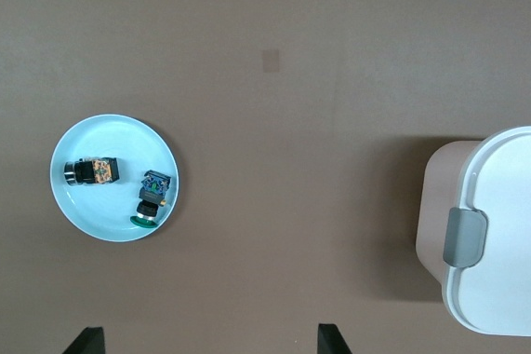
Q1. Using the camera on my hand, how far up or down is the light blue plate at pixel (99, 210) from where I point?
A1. You need 0.3 in up.

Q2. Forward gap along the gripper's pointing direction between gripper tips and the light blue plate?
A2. 14.9 in along the approach axis.

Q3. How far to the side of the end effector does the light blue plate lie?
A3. Roughly 7.7 in left for the light blue plate.

